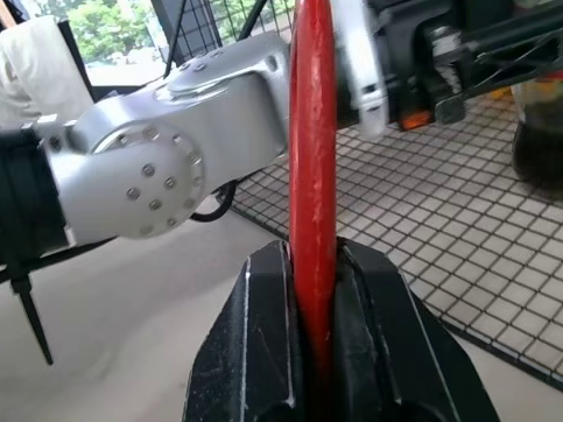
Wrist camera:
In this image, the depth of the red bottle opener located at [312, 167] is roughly 68 millimetres.
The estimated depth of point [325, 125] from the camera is 70 millimetres.
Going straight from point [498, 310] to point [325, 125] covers 179 millimetres.
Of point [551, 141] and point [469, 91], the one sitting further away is point [551, 141].
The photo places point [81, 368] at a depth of 245 millimetres.
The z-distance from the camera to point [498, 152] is 304 millimetres.
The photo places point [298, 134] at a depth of 70 millimetres.
